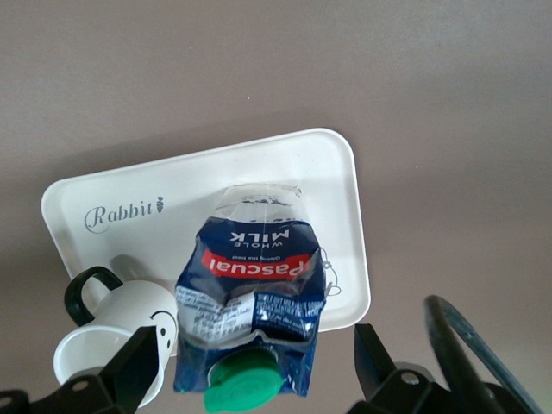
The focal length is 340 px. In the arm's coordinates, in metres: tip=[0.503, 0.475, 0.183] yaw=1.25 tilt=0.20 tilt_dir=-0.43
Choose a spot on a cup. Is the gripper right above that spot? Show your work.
Cup: pixel (120, 331)
Going straight down, the gripper lands at: (256, 329)
Offset right in the picture ≈ -0.123 m
Offset up in the picture ≈ -0.075 m
Picture right, in the arm's axes = (cos(yaw), sin(yaw)) = (cos(1.25), sin(1.25)) = (0.315, 0.949)
Picture up, in the arm's axes = (-sin(yaw), cos(yaw)) = (-0.949, 0.315)
Move = offset right × picture right + offset up × picture up = -0.123 × (0.315, 0.949) + (-0.075) × (-0.949, 0.315) = (0.032, -0.140) m
New position = tip + move = (0.503, 0.475) + (0.032, -0.140) = (0.535, 0.335) m
Length of the move = √(0.032² + (-0.140)²) = 0.144 m
Lined up (within 0.02 m)? 0.144 ≥ 0.02, so no
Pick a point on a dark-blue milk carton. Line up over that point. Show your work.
Dark-blue milk carton: pixel (254, 275)
Going straight down, the gripper lands at: (256, 329)
Offset right in the picture ≈ -0.001 m
Offset up in the picture ≈ 0.027 m
Picture right, in the arm's axes = (cos(yaw), sin(yaw)) = (cos(1.25), sin(1.25)) = (0.315, 0.949)
Picture up, in the arm's axes = (-sin(yaw), cos(yaw)) = (-0.949, 0.315)
Move = offset right × picture right + offset up × picture up = -0.001 × (0.315, 0.949) + 0.027 × (-0.949, 0.315) = (-0.026, 0.008) m
New position = tip + move = (0.503, 0.475) + (-0.026, 0.008) = (0.477, 0.483) m
Length of the move = √((-0.026)² + 0.008²) = 0.027 m
Lined up before moving (within 0.02 m)? 0.027 ≥ 0.02, so no
